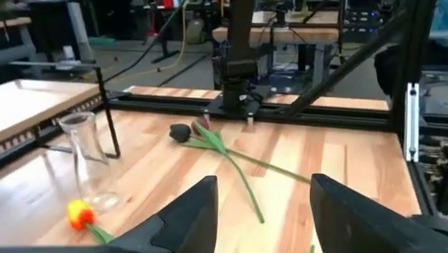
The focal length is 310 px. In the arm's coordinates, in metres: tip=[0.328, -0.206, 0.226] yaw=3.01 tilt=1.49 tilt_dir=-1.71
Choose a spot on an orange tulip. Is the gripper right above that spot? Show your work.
Orange tulip: at (79, 214)
Where the gripper would land: below the image
Error right in the image ≈ -0.220 m
Error up in the image ≈ 0.240 m
Image right, in the arm's axes = (cos(yaw), sin(yaw)) = (cos(3.01), sin(3.01)) = (-0.991, 0.131)
Image up, in the arm's axes = (-sin(yaw), cos(yaw)) = (-0.131, -0.991)
Move = error right · image right + error up · image up = -0.220 · (-0.991, 0.131) + 0.240 · (-0.131, -0.991) = (0.187, -0.267) m
Target = tip + move = (0.328, -0.206) + (0.187, -0.267) = (0.515, -0.473) m
Length of the move = √(0.187² + (-0.267)²) = 0.326 m
Lined up (within 0.02 m)? 0.326 ≥ 0.02, so no
